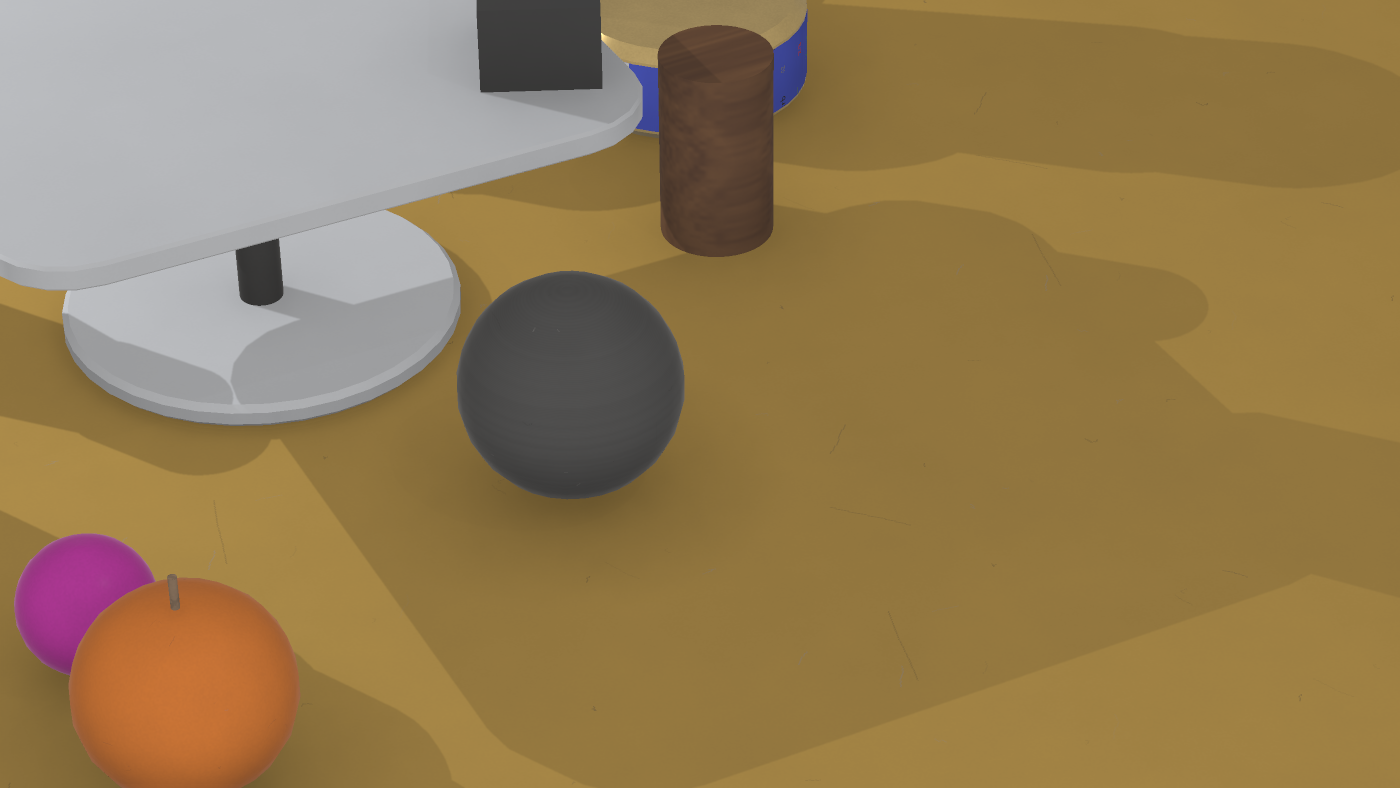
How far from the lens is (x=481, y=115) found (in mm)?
1110

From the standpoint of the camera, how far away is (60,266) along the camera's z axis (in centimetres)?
104.5

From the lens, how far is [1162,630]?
1059mm

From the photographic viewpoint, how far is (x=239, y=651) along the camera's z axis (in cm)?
97.6

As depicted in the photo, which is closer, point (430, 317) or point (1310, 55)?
point (430, 317)

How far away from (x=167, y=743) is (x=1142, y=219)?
0.416 meters

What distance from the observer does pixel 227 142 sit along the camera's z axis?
109.9 cm

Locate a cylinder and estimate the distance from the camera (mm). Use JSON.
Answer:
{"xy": [716, 140], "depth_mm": 1194}

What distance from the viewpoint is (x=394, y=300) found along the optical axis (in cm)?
118.6

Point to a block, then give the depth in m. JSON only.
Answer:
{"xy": [539, 45], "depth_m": 1.113}

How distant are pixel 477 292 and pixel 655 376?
0.457ft

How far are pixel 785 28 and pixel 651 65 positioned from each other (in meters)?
0.050

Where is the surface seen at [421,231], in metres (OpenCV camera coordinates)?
(-0.090, -0.053, 1.219)

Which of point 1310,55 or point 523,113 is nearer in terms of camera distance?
point 523,113

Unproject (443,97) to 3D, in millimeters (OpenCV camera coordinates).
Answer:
(-76, -88, 1119)

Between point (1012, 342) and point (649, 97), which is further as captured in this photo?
point (649, 97)

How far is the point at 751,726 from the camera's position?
1.027 meters

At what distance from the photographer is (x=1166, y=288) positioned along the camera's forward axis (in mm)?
1202

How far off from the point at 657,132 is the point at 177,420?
0.709 feet
